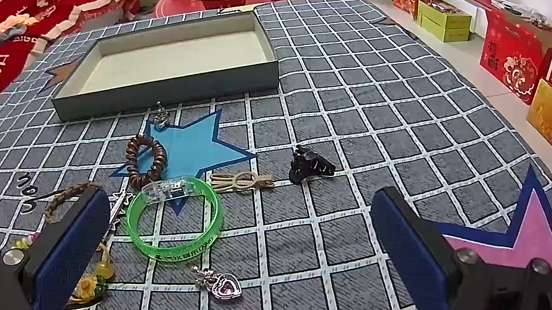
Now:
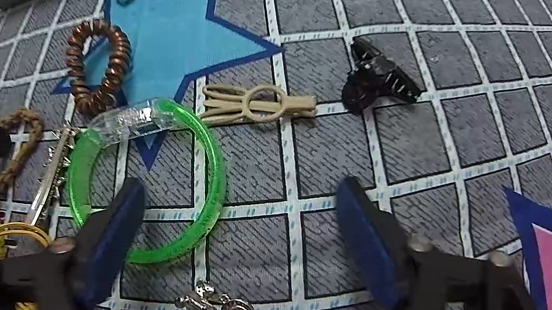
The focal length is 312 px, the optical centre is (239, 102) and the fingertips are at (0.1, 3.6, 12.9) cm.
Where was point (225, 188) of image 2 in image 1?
[222, 222]
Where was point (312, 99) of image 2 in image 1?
[270, 176]
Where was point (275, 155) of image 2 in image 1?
[250, 206]
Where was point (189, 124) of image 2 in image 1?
[203, 188]
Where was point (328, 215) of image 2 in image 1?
[281, 231]
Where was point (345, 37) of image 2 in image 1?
[293, 147]
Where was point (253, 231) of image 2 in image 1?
[237, 242]
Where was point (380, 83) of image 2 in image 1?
[309, 165]
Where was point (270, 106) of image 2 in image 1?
[247, 182]
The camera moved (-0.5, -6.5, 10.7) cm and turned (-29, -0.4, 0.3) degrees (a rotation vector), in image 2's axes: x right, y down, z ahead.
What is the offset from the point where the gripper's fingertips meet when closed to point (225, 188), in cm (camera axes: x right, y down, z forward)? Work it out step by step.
Match in image 1: (222, 222)
Lens distortion: small
Without the rotation = (222, 222) rotated by (29, 0.4, -0.3) degrees = (225, 58)
Shift in y = 58 - 188 = -130 px
Pixels from centre = 58 - 102 = -44 px
Depth = (focal length * move down - pixels from centre * move ahead) / shift = (312 * (-6.5) - (-44) * 10.7) / (-130) = (-2028 - (-470.8)) / (-130) = -1557.2 / (-130) = 12.0 cm
Right of the camera = (x - centre x) * depth / focal length = (225 - 239) * 12.0 / 312 = -0.5 cm
Down from the camera = (y - centre y) * depth / focal length = (188 - 102) * 12.0 / 312 = 3.3 cm
From the fingertips = (right, down, depth) - fingertips = (-0.5, 3.3, 12.0) - (0.1, 3.6, 12.9) = (-0.6, -0.3, -0.9) cm
Would closing now pinch that exact spot? yes
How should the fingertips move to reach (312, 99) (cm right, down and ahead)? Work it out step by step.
Match in image 1: (270, 176)
Lens distortion: small
Without the rotation = (270, 176) rotated by (29, 0.4, -0.3) degrees = (273, 14)
Shift in y = 14 - 99 = -85 px
Pixels from centre = 14 - 102 = -88 px
Depth = (focal length * move down - pixels from centre * move ahead) / shift = (312 * (-6.5) - (-88) * 10.7) / (-85) = (-2028 - (-941.6)) / (-85) = -1086.4 / (-85) = 12.8 cm
Right of the camera = (x - centre x) * depth / focal length = (312 - 239) * 12.8 / 312 = 3.0 cm
Down from the camera = (y - centre y) * depth / focal length = (99 - 102) * 12.8 / 312 = -0.1 cm
From the fingertips = (right, down, depth) - fingertips = (3.0, -0.1, 12.8) - (0.1, 3.6, 12.9) = (2.9, -3.7, -0.1) cm
Would closing now pinch that exact spot? no
